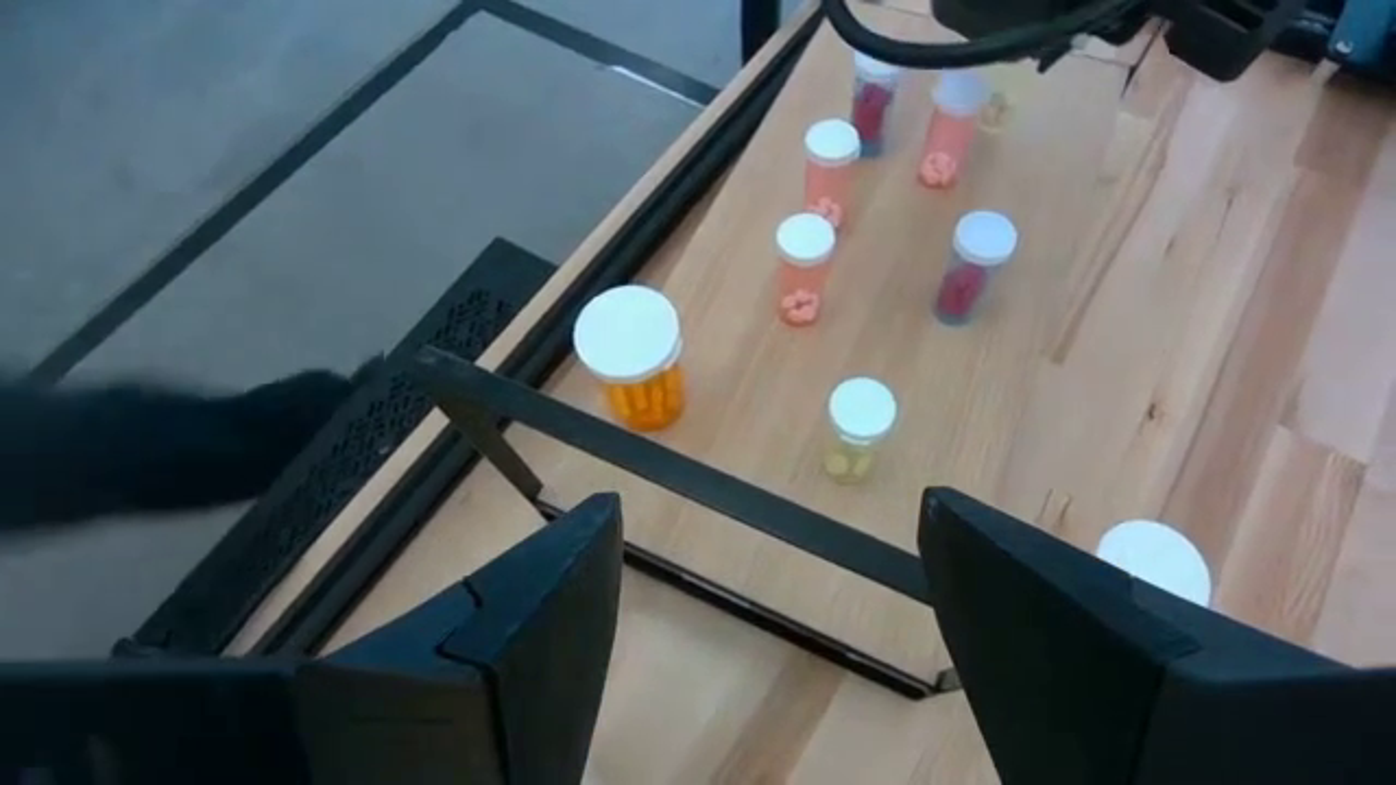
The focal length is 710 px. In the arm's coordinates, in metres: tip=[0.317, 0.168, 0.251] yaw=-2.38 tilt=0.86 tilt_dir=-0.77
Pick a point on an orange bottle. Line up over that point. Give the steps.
Orange bottle: pixel (629, 360)
Going straight down, the gripper lands at: (755, 704)
Error right in the picture ~ -0.050 m
Error up in the picture ~ 0.121 m
Picture right, in the arm's axes = (cos(yaw), sin(yaw)) = (cos(-2.38), sin(-2.38)) = (-0.724, -0.690)
Picture up, in the arm's axes = (-sin(yaw), cos(yaw)) = (0.690, -0.724)
Move = error right * picture right + error up * picture up = -0.050 * (-0.724, -0.690) + 0.121 * (0.690, -0.724) = (0.120, -0.053) m
New position = tip + move = (0.317, 0.168) + (0.120, -0.053) = (0.437, 0.115) m
Distance to move = sqrt(0.120**2 + (-0.053)**2) = 0.131 m
Lined up before moving (within 0.02 m)? 0.131 >= 0.02, so no
